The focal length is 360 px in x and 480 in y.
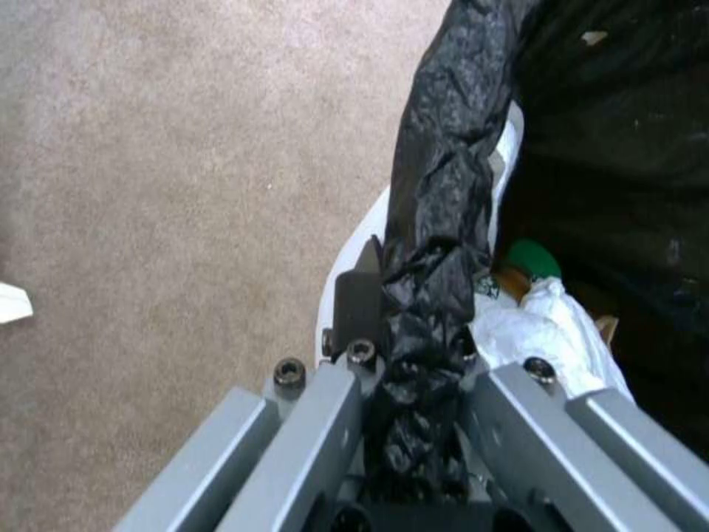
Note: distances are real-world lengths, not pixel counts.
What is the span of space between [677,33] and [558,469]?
0.525 feet

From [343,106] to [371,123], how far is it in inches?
2.46

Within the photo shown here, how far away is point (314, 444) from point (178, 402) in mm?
394

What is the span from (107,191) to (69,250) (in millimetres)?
74

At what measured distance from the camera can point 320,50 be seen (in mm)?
725

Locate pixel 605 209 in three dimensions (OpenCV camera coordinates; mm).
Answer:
(138, -23, 197)

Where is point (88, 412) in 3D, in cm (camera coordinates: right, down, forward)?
(-27.8, 11.5, 37.4)

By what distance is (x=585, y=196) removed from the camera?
0.659ft

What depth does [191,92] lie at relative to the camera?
577 millimetres

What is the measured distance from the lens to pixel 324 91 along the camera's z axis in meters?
0.680

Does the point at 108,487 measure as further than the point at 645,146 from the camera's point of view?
Yes

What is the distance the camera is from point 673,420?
194 millimetres

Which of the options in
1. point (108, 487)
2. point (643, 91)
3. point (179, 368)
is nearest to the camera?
point (643, 91)

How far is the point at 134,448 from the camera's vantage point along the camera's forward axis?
376 mm

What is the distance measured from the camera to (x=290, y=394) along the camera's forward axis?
9.9 centimetres

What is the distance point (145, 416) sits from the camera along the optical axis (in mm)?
390

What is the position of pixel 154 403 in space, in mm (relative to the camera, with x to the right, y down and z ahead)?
(-221, 114, 398)

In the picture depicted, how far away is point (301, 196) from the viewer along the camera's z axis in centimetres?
57.0

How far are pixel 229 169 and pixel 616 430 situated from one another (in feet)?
1.780

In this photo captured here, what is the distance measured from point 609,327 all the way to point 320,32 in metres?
0.699

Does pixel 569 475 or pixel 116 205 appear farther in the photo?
pixel 116 205

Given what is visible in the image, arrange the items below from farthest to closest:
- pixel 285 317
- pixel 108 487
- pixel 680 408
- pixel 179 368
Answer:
pixel 285 317, pixel 179 368, pixel 108 487, pixel 680 408

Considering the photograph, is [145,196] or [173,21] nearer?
[145,196]
